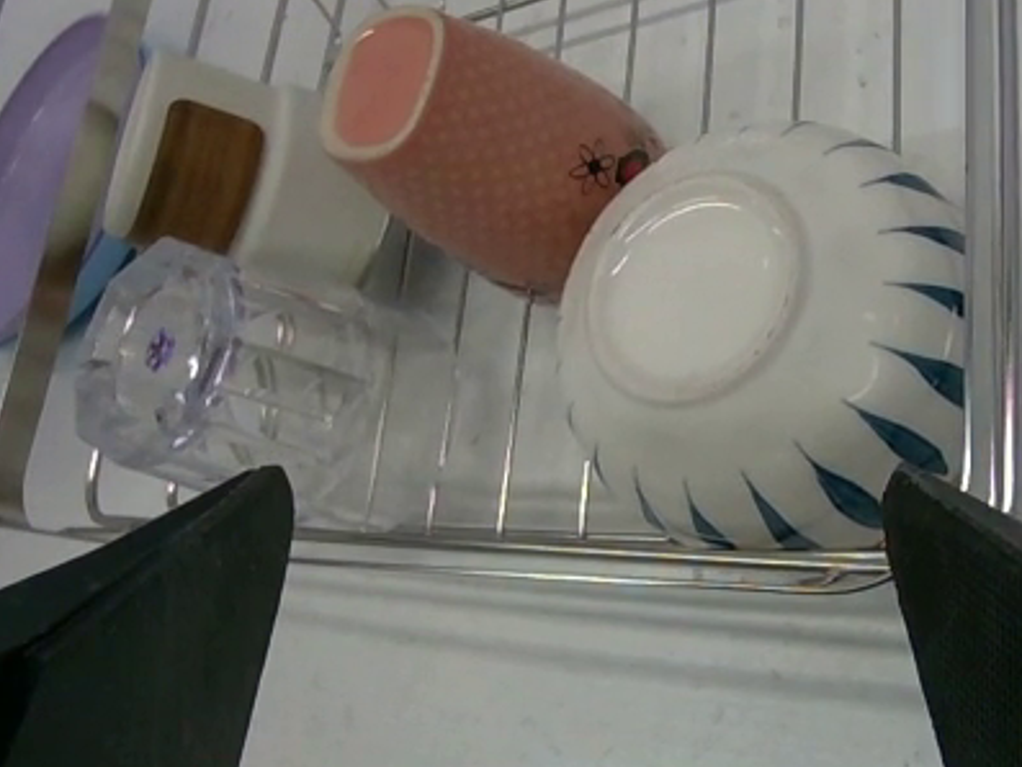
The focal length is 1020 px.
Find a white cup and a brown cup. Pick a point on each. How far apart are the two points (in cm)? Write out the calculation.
White cup: at (763, 341), depth ≈ 21.1 cm
Brown cup: at (492, 153), depth ≈ 25.3 cm
Difference in the image plane ≈ 7.6 cm
Depth difference = 25.3 − 21.1 = 4.2 cm
Total distance = √(difference in the image plane² + depth difference²) = √(7.6² + 4.2²) = 8.7 cm
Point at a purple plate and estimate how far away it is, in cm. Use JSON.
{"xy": [3, 212], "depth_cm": 60.4}
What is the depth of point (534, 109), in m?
0.258
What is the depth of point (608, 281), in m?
0.238
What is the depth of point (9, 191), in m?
0.613
